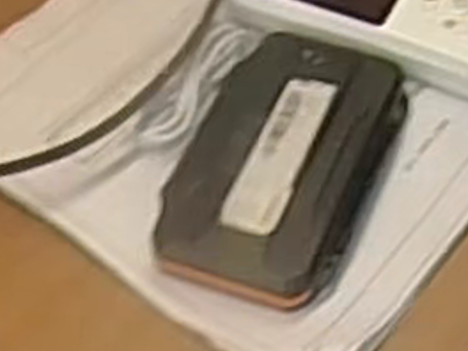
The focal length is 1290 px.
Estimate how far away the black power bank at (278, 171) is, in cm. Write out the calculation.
Opposite edges: (333, 46), (223, 291)
Physical size ≈ 11.1 cm
Size in pixels = √((333 - 223)² + (291 - 46)²) = 269 px
Distance from the camera = focal length · physical size / size in pixels = 1290 · 11.1 / 269 = 53.2 cm
